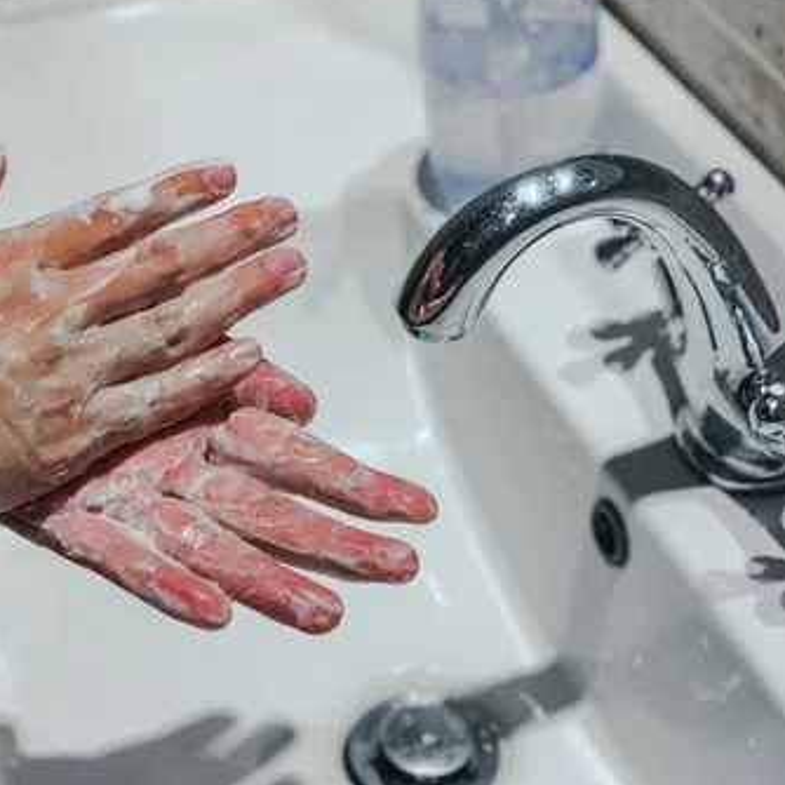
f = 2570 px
Depth of the sink drain at (424, 753) from the viewer in mm? 1069 mm
